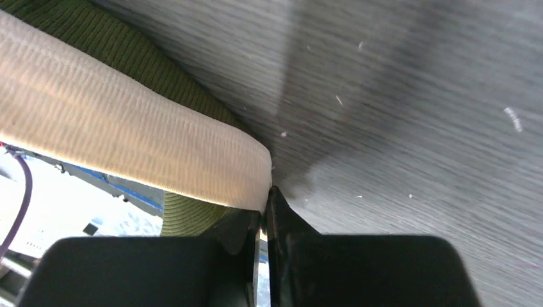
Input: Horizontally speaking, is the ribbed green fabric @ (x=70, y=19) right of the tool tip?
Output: No.
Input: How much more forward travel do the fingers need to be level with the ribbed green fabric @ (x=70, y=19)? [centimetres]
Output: Around 1.8 cm forward.
